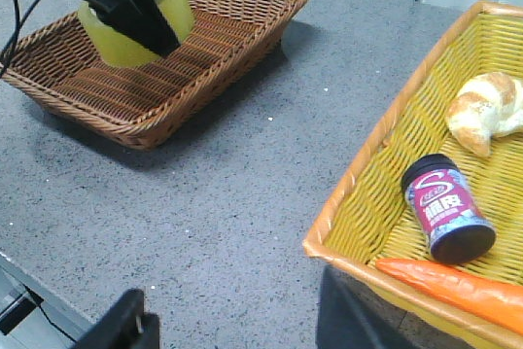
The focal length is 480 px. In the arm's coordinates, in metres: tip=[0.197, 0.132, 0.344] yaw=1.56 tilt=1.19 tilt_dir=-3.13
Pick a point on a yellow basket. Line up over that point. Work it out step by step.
Yellow basket: at (366, 224)
Where the gripper would land: below the picture
Gap right in the picture ≈ 0.094 m
Gap up in the picture ≈ 0.195 m
Picture right, in the arm's axes = (cos(yaw), sin(yaw)) = (cos(1.56), sin(1.56)) = (0.011, 1.000)
Picture up, in the arm's axes = (-sin(yaw), cos(yaw)) = (-1.000, 0.011)
Move = gap right × picture right + gap up × picture up = 0.094 × (0.011, 1.000) + 0.195 × (-1.000, 0.011) = (-0.194, 0.096) m
Goal = tip + move = (0.197, 0.132) + (-0.194, 0.096) = (0.003, 0.228) m
Distance to move = √((-0.194)² + 0.096²) = 0.216 m
Lined up already (within 0.02 m)? 0.216 ≥ 0.02, so no
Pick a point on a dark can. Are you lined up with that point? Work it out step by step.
Dark can: at (435, 188)
Where the gripper would land: below the picture
Gap right in the picture ≈ 0.148 m
Gap up in the picture ≈ 0.212 m
Picture right, in the arm's axes = (cos(yaw), sin(yaw)) = (cos(1.56), sin(1.56)) = (0.011, 1.000)
Picture up, in the arm's axes = (-sin(yaw), cos(yaw)) = (-1.000, 0.011)
Move = gap right × picture right + gap up × picture up = 0.148 × (0.011, 1.000) + 0.212 × (-1.000, 0.011) = (-0.210, 0.150) m
Goal = tip + move = (0.197, 0.132) + (-0.210, 0.150) = (-0.013, 0.282) m
Distance to move = √((-0.210)² + 0.150²) = 0.258 m
Lined up (within 0.02 m)? 0.258 ≥ 0.02, so no
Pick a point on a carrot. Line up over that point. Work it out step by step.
Carrot: at (510, 306)
Where the gripper would land: below the picture
Gap right in the picture ≈ 0.168 m
Gap up in the picture ≈ 0.115 m
Picture right, in the arm's axes = (cos(yaw), sin(yaw)) = (cos(1.56), sin(1.56)) = (0.011, 1.000)
Picture up, in the arm's axes = (-sin(yaw), cos(yaw)) = (-1.000, 0.011)
Move = gap right × picture right + gap up × picture up = 0.168 × (0.011, 1.000) + 0.115 × (-1.000, 0.011) = (-0.113, 0.169) m
Goal = tip + move = (0.197, 0.132) + (-0.113, 0.169) = (0.084, 0.301) m
Distance to move = √((-0.113)² + 0.169²) = 0.203 m
Lined up already (within 0.02 m)? 0.203 ≥ 0.02, so no
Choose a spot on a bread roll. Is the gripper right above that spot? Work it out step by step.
Bread roll: at (495, 105)
Where the gripper would land: below the picture
Gap right in the picture ≈ 0.232 m
Gap up in the picture ≈ 0.311 m
Picture right, in the arm's axes = (cos(yaw), sin(yaw)) = (cos(1.56), sin(1.56)) = (0.011, 1.000)
Picture up, in the arm's axes = (-sin(yaw), cos(yaw)) = (-1.000, 0.011)
Move = gap right × picture right + gap up × picture up = 0.232 × (0.011, 1.000) + 0.311 × (-1.000, 0.011) = (-0.308, 0.235) m
Goal = tip + move = (0.197, 0.132) + (-0.308, 0.235) = (-0.111, 0.367) m
Distance to move = √((-0.308)² + 0.235²) = 0.387 m
Lined up (within 0.02 m)? 0.387 ≥ 0.02, so no
